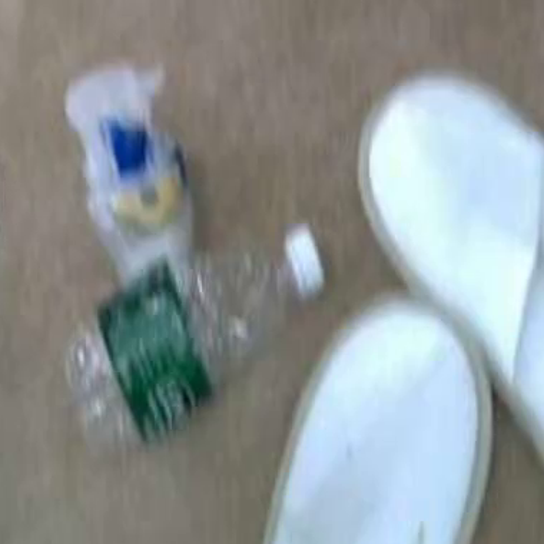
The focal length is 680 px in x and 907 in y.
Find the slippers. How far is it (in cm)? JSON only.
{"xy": [382, 476], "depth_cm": 36.1}
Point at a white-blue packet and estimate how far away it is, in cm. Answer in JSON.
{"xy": [132, 168], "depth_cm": 47.1}
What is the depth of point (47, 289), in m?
0.53
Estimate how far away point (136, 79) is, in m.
0.53
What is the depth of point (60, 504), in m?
0.45
